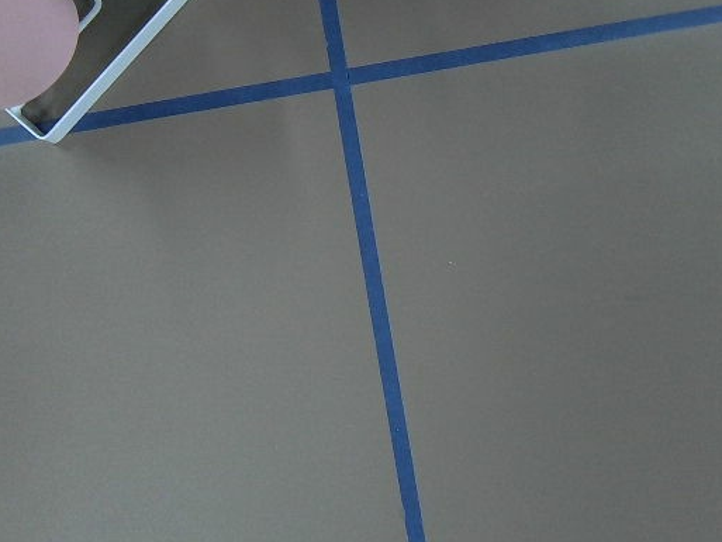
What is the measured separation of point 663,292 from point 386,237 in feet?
0.53

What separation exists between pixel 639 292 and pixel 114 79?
1.070ft

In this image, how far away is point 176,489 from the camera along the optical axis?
1.266 ft

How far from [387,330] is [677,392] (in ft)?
0.56

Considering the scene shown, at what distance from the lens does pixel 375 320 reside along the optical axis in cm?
37.8

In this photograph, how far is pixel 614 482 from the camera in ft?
1.23

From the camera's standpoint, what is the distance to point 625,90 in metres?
0.37

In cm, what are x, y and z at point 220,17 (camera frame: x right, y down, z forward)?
(-8.1, -14.6, 37.6)

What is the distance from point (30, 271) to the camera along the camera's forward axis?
0.39m

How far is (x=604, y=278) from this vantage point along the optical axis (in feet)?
1.22

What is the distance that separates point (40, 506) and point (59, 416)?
5.4 centimetres

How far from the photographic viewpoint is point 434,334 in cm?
37.7

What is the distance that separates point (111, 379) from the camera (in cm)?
38.5

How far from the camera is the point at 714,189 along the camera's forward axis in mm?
368

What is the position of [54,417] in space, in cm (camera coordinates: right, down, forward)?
(-17.8, 8.5, 38.7)

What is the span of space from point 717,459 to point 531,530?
0.375ft

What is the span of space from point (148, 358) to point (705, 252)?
0.33m

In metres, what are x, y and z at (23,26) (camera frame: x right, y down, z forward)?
(-0.149, -0.108, 0.290)
